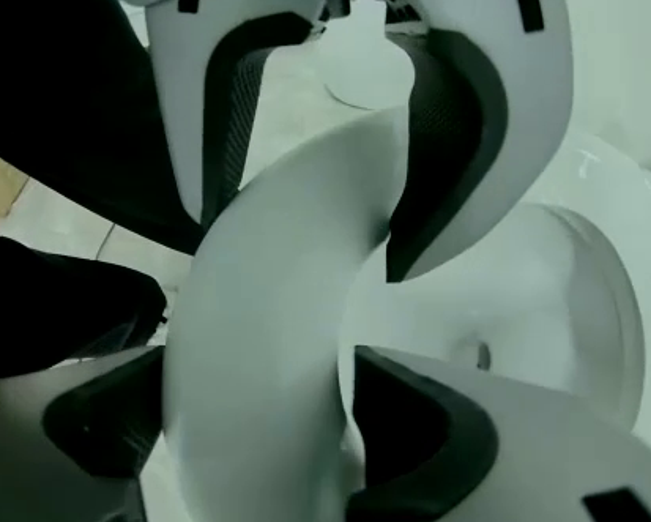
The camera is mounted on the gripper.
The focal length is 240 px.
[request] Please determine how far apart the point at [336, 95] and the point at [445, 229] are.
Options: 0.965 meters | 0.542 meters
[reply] 0.965 meters
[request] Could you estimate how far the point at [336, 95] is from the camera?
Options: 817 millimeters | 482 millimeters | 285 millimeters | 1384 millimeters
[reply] 817 millimeters
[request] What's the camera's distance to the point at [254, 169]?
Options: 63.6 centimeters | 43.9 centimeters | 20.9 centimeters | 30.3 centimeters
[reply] 63.6 centimeters
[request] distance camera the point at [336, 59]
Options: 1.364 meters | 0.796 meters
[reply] 0.796 meters
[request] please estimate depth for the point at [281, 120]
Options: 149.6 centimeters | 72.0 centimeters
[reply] 72.0 centimeters
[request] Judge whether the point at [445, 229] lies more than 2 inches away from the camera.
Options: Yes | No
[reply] Yes
